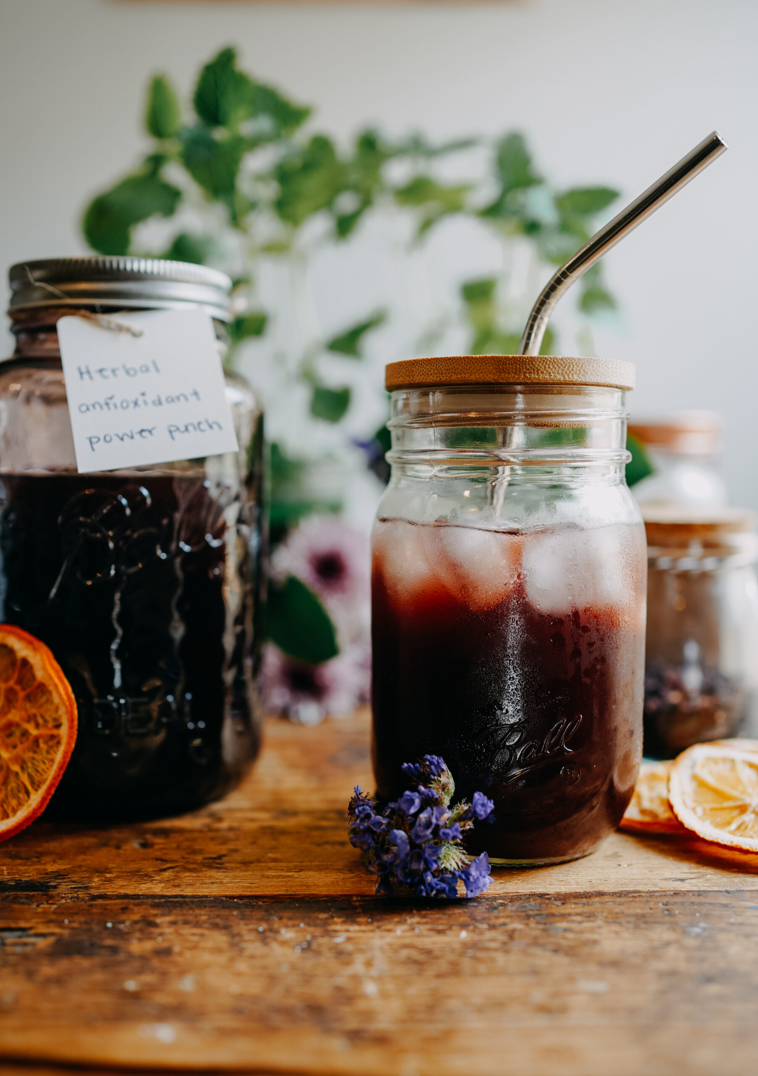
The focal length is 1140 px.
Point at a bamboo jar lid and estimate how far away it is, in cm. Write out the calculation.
Pixel: (507, 370)
Edges: (386, 373), (632, 370)
Size in pixels = sqrt((632 - 386)**2 + (373 - 370)**2) = 246 px
Physical size ~ 8.5 cm
Depth = focal length * physical size / size in pixels = 1140 * 8.5 / 246 = 39.4 cm
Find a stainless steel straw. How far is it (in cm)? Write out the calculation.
Pixel: (615, 235)
Edges: (518, 351), (718, 133)
Size in pixels = sqrt((718 - 518)**2 + (351 - 133)**2) = 296 px
Physical size ~ 10.4 cm
Depth = focal length * physical size / size in pixels = 1140 * 10.4 / 296 = 40.1 cm
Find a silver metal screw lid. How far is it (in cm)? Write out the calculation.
Pixel: (118, 285)
Edges: (9, 279), (231, 287)
Size in pixels = sqrt((231 - 9)**2 + (287 - 279)**2) = 222 px
Physical size ~ 8.8 cm
Depth = focal length * physical size / size in pixels = 1140 * 8.8 / 222 = 45.2 cm
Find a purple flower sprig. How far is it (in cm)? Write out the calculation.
Pixel: (421, 835)
Edges: (355, 793), (491, 879)
Size in pixels = sqrt((491 - 355)**2 + (879 - 793)**2) = 161 px
Physical size ~ 5.5 cm
Depth = focal length * physical size / size in pixels = 1140 * 5.5 / 161 = 38.9 cm
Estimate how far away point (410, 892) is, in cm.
40.4
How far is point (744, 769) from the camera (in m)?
0.46
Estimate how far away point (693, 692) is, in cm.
53.6
